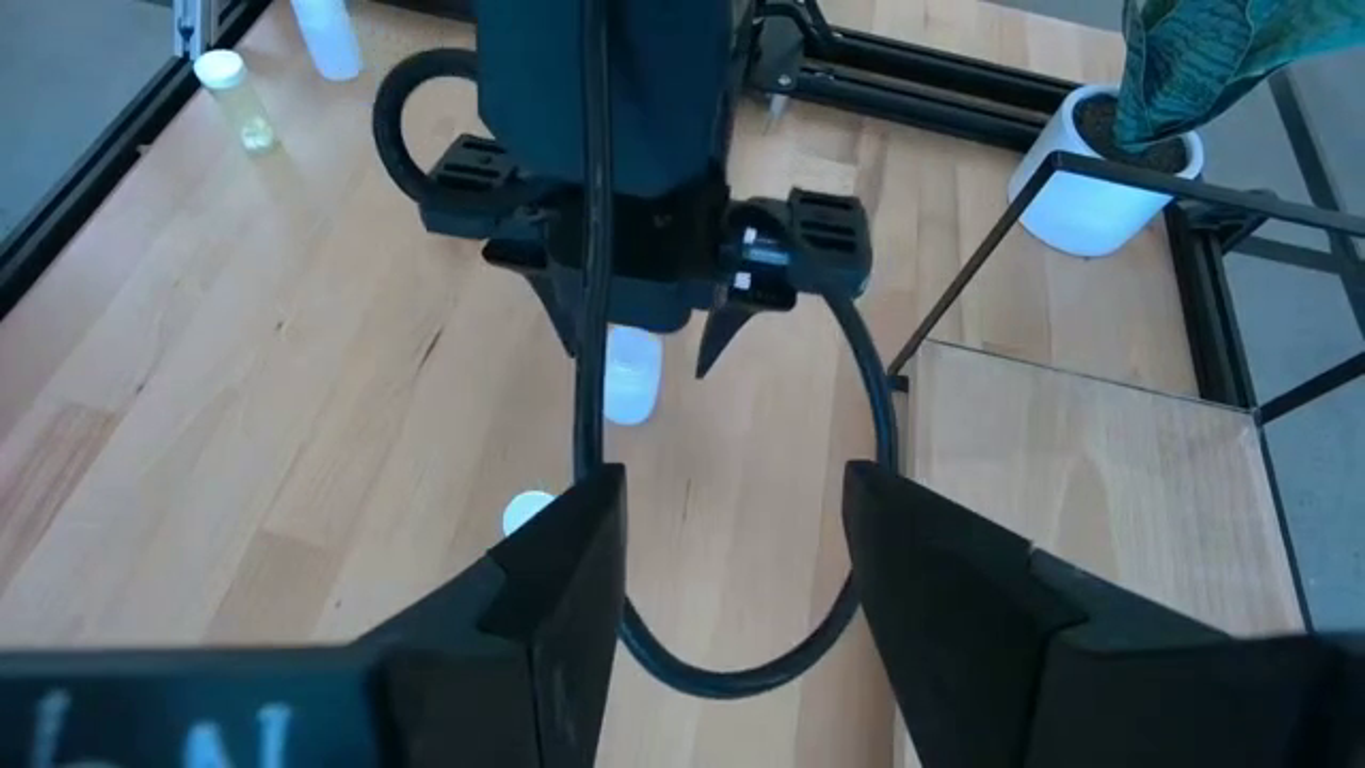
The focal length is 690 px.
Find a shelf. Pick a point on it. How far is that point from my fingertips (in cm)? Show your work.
Where the fingertips would meet: pixel (745, 497), depth ≈ 10.9 cm
Shelf: pixel (1088, 461), depth ≈ 36.1 cm
Forward = object depth − fingertip depth = 36.1 − 10.9 = 25.2 cm
Right of the fingertips ≈ 20.6 cm
Down from the fingertips ≈ 2.5 cm
Straight-line distance = √(forward² + right² + down²) = √(25.2² + 20.6² + 2.5²) = 32.6 cm
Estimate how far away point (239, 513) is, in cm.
34.8
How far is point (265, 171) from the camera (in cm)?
45.8
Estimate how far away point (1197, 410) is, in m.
0.385
